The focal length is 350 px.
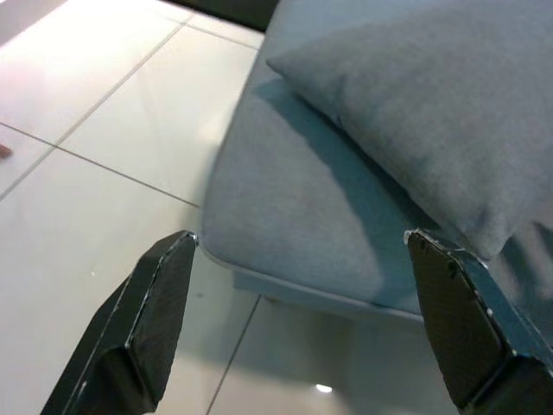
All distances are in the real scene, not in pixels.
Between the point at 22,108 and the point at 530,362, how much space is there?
3.599ft

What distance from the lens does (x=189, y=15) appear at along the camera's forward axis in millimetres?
1167

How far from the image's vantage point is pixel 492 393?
6.8 cm

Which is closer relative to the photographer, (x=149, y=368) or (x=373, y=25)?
(x=149, y=368)

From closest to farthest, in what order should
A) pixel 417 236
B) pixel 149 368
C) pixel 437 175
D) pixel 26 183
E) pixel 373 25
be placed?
pixel 149 368
pixel 417 236
pixel 437 175
pixel 373 25
pixel 26 183

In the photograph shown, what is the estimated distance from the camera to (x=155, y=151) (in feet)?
2.815

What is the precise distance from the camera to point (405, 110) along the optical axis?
286mm

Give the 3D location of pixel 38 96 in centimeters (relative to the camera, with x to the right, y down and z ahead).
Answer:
(-60.7, -28.0, 90.8)

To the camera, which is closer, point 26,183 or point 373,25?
point 373,25

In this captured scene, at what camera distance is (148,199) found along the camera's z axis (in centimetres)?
79.4

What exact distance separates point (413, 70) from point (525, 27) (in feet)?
0.420

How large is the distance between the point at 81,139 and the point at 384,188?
77.6 cm

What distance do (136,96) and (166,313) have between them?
3.205 ft

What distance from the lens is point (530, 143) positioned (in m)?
0.252

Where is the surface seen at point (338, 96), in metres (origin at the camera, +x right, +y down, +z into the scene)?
(0.058, -0.102, 0.331)

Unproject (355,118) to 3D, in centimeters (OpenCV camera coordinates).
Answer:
(7.1, -7.9, 32.1)

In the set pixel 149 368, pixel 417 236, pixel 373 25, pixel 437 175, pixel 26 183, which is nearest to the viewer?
pixel 149 368

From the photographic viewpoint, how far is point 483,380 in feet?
0.229

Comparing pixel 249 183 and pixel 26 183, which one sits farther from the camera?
pixel 26 183

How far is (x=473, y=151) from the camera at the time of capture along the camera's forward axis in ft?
0.833

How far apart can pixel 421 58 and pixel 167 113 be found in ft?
2.464

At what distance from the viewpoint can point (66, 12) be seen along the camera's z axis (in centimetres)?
108.3

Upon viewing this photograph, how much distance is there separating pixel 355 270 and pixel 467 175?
127 mm
